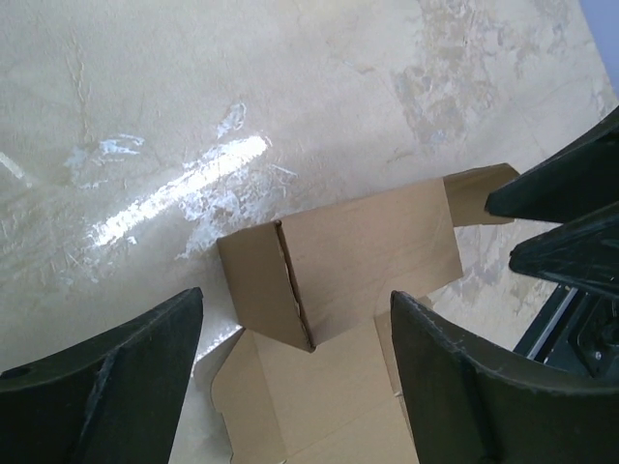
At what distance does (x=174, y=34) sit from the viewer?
0.247 metres

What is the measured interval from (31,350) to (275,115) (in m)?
0.208

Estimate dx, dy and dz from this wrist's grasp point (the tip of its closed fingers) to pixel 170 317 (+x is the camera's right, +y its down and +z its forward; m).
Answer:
(-0.036, 0.001, -0.034)

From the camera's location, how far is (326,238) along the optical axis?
17.2 cm

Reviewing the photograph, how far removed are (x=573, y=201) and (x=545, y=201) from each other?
1.5 centimetres

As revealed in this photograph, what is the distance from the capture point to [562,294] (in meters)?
0.435

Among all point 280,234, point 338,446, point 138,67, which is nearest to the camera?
point 280,234

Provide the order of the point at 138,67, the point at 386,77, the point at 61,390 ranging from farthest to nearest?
the point at 386,77 → the point at 138,67 → the point at 61,390

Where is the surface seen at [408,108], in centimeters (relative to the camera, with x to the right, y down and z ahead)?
(8.5, -11.5, 34.2)

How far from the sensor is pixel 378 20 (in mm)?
334

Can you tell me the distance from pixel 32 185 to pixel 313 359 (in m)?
0.207

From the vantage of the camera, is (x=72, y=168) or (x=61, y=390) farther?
(x=72, y=168)

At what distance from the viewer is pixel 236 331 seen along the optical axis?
0.251 m

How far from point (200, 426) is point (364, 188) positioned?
0.209 meters

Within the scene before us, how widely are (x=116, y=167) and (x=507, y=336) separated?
0.380 m

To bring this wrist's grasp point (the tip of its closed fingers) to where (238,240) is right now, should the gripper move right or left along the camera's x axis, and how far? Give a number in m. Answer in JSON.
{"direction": "left", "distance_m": 0.035}

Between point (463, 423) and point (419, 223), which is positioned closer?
point (463, 423)

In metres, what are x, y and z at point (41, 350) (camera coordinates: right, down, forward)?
(-0.147, 0.062, 0.200)

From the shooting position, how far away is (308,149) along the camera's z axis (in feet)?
0.947

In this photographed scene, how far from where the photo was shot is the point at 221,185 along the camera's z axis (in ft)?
0.834

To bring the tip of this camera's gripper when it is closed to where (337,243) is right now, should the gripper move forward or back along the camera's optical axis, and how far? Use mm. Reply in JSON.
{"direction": "forward", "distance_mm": 26}

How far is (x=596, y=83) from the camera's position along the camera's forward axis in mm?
515

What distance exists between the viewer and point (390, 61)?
336 millimetres

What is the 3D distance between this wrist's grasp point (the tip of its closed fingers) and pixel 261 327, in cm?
7.4

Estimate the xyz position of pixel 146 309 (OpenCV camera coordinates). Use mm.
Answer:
(-102, 45, 226)

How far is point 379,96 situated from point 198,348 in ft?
0.817

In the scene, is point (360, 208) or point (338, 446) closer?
point (360, 208)
